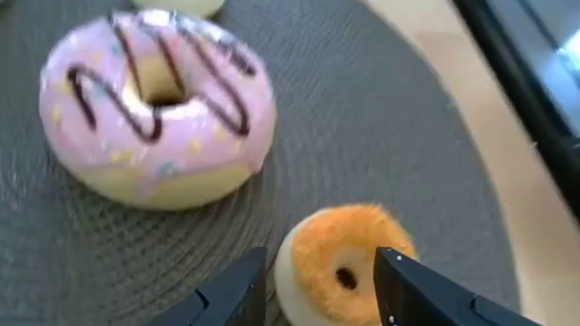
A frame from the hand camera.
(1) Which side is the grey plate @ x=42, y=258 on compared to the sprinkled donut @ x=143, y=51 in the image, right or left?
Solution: left
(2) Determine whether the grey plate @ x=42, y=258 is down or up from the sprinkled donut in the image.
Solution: down
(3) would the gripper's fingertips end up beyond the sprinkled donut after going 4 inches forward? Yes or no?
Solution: yes
